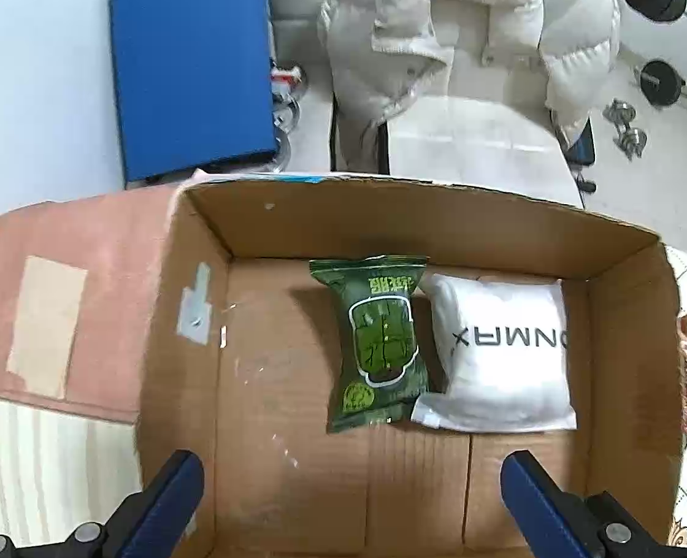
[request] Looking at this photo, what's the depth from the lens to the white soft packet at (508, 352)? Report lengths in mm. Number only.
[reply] 225
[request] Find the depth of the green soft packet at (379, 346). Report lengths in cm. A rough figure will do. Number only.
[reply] 24
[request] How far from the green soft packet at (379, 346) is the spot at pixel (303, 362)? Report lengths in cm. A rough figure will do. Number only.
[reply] 7
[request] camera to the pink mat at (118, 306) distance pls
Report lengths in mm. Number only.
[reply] 298
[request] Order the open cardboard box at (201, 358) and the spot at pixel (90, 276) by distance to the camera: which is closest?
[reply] open cardboard box at (201, 358)
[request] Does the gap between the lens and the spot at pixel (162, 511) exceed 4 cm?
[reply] Yes.
